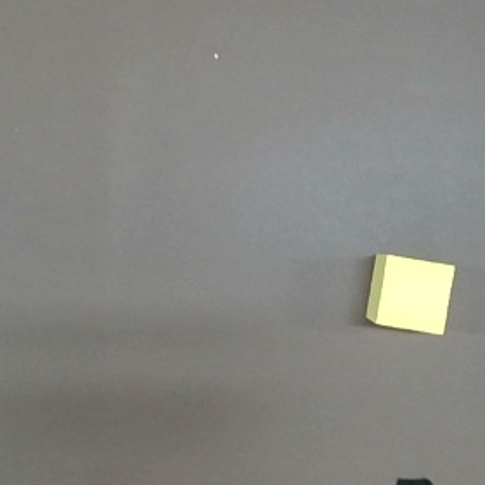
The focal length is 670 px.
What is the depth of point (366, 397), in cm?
64.8
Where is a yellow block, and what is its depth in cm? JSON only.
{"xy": [409, 290], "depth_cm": 58.6}
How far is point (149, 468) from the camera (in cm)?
65.6
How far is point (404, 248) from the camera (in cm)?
64.5
